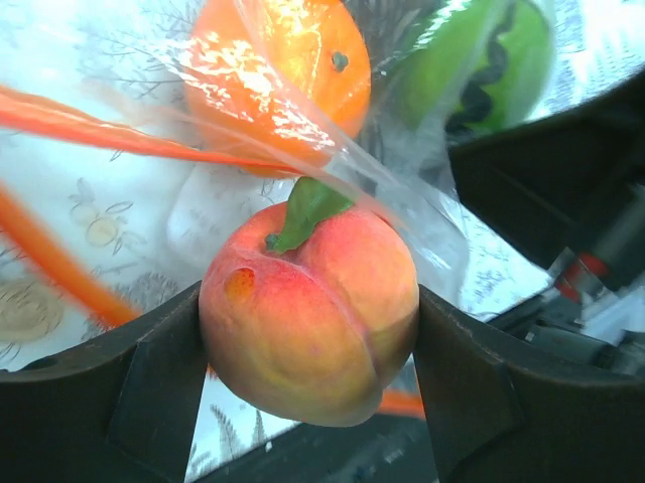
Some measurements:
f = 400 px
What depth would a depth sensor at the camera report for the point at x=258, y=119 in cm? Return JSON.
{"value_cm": 14.6}
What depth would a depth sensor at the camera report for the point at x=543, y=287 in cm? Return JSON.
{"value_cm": 38.2}
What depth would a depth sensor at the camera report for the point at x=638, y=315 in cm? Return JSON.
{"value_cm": 52.5}
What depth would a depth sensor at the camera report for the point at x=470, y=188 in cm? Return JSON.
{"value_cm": 19.0}
